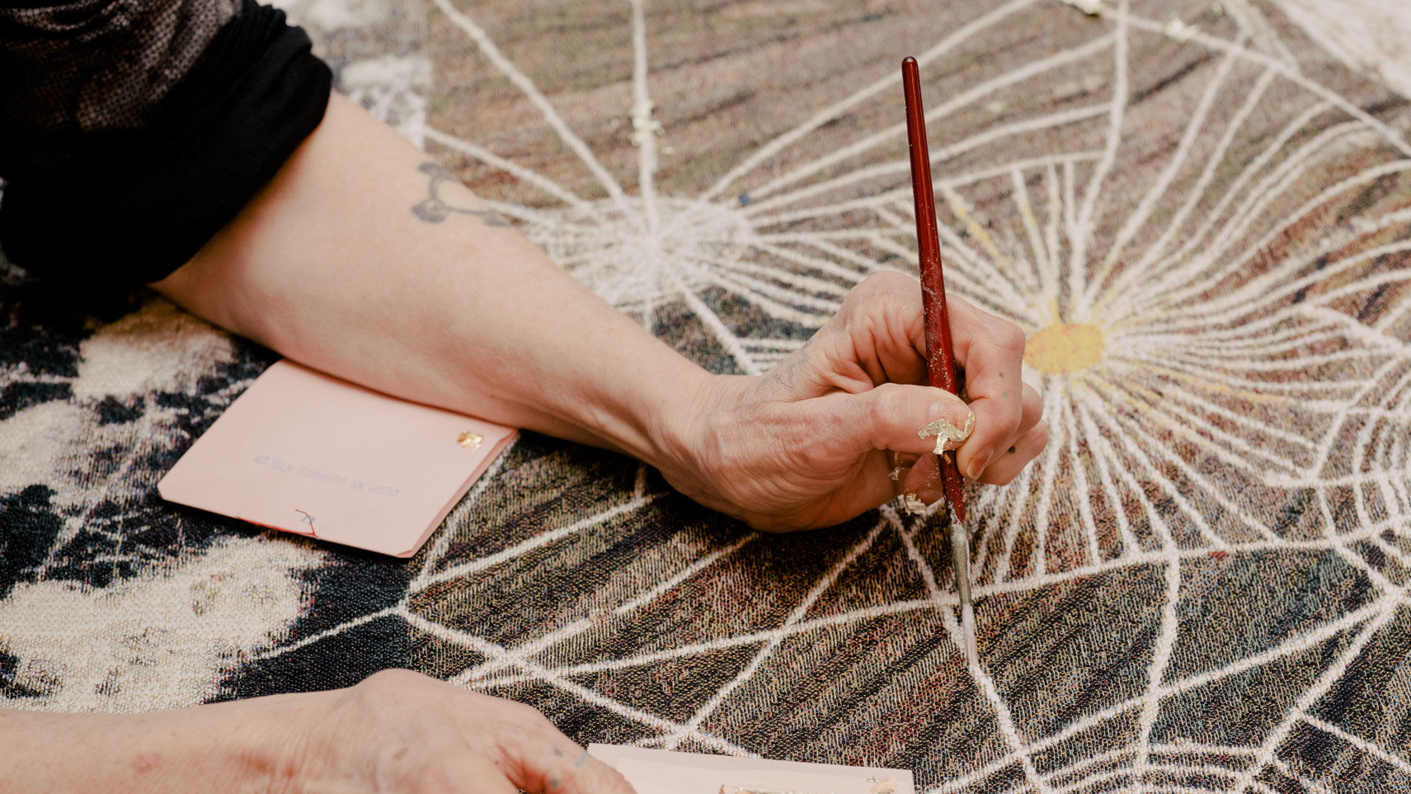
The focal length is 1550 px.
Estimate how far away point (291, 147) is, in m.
0.559
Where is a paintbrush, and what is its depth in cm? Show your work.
Position in the image: (938, 330)
Endpoints: (909, 58), (973, 667)
Span in pixels = √((973 − 909)² + (667 − 58)²) = 612 px
Real span ≈ 18.9 cm
Depth = focal length × real span / span in pixels = 1550 × 18.9 / 612 = 47.9 cm
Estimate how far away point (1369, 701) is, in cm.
47.9
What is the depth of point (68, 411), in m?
0.572
